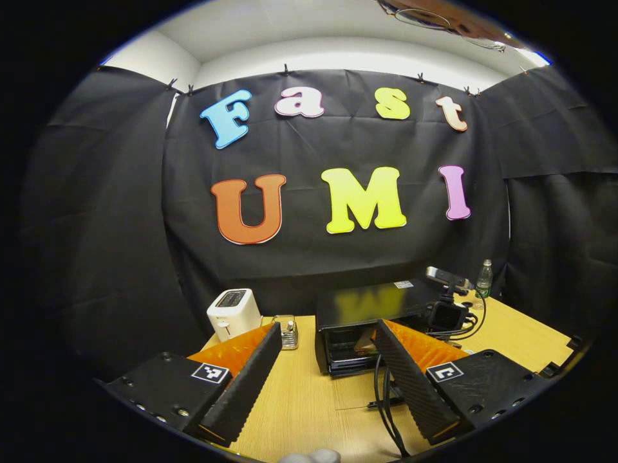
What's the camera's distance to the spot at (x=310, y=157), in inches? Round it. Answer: 30
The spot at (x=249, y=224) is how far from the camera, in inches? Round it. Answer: 30
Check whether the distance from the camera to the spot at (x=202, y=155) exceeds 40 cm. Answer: yes
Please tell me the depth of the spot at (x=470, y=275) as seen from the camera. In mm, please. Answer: 782
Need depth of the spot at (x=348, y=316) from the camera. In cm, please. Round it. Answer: 39
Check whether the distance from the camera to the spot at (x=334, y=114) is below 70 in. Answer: yes
